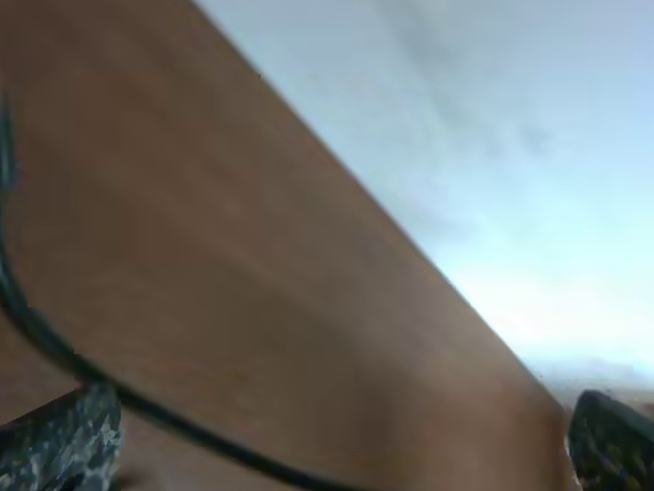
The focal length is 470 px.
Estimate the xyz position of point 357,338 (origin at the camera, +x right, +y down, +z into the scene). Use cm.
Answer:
(3.0, 8.8, 44.9)

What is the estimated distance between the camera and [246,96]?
0.363 meters

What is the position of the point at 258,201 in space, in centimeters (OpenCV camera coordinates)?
(-5.1, -3.3, 36.1)

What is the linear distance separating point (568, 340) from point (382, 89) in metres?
0.629

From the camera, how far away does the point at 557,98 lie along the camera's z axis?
0.337m

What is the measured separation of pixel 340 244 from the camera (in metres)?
0.443

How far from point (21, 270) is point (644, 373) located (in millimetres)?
1022

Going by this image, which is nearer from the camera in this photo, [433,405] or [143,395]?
[143,395]

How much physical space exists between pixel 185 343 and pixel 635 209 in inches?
16.43

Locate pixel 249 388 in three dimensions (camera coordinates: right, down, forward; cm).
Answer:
(-5.3, 9.9, 33.3)

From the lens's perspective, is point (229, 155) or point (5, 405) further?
point (229, 155)

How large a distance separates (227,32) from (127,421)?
0.266 meters

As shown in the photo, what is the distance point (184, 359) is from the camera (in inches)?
11.54

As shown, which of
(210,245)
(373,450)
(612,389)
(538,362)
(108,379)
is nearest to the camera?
(108,379)

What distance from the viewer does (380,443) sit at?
1.515 feet

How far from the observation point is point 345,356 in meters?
0.430

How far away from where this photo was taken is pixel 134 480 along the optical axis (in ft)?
0.853

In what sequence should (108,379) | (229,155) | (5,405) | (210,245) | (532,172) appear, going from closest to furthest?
(5,405) < (108,379) < (210,245) < (229,155) < (532,172)

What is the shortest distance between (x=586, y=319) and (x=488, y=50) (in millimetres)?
532

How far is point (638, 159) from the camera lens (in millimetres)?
376

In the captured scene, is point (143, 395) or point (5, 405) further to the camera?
point (143, 395)

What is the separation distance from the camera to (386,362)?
1.607 ft

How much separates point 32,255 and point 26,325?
0.108ft
